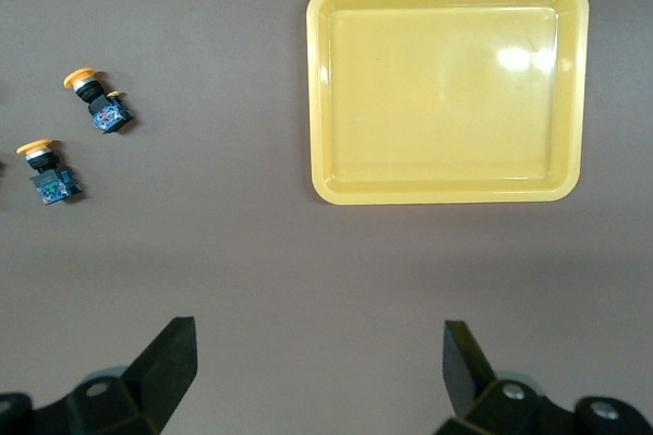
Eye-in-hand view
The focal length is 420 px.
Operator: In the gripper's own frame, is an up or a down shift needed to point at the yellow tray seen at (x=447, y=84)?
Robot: Up.
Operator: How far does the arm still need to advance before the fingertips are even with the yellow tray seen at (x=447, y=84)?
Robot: Approx. 387 millimeters.
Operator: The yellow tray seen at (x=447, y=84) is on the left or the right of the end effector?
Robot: Right.
